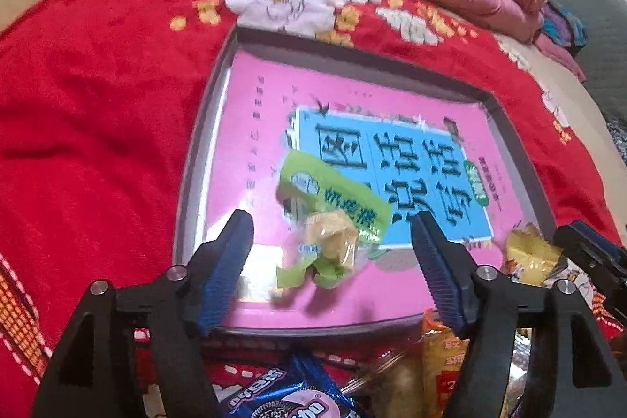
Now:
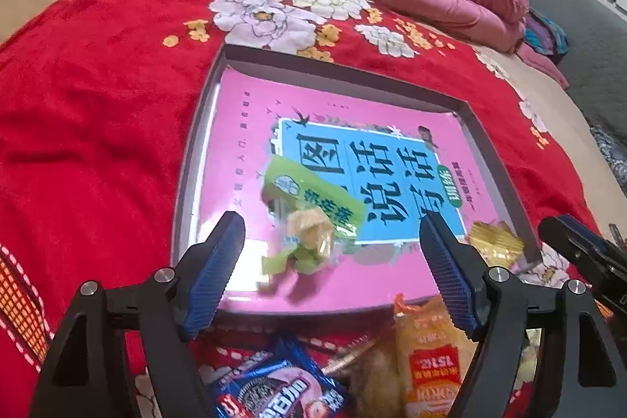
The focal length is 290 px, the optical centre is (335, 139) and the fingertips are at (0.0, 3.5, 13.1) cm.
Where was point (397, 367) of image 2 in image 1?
[422, 388]
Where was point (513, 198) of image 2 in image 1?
[540, 198]
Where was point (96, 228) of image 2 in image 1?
[93, 231]
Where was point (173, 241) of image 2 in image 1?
[176, 245]
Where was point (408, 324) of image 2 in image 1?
[437, 344]
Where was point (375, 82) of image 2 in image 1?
[399, 69]
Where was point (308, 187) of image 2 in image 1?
[329, 186]
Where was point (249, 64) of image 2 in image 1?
[264, 48]
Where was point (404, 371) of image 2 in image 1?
[429, 392]
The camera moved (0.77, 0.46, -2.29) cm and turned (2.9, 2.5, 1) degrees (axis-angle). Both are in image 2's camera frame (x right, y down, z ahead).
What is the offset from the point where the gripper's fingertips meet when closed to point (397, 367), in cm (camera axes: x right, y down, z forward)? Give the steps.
Same point in image 1: (422, 388)
Lens distortion: too large to triangulate
Estimated depth ≈ 12.1 cm
Right of the camera ≈ 3.5 cm
Down from the camera ≈ 12.6 cm
Offset = (right, down, depth) − fingertips = (3.5, 12.6, 12.1) − (0.0, 3.5, 13.1) = (3.5, 9.1, -1.0) cm
Between the fingers? no
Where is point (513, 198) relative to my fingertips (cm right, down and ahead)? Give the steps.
Same point in image 1: (540, 198)
Lens distortion: too large to triangulate
Estimated depth ≈ 26.8 cm
Right of the camera ≈ 19.4 cm
Down from the camera ≈ 6.4 cm
Offset = (right, down, depth) − fingertips = (19.4, 6.4, 26.8) − (0.0, 3.5, 13.1) = (19.4, 2.9, 13.7) cm
Between the fingers? no
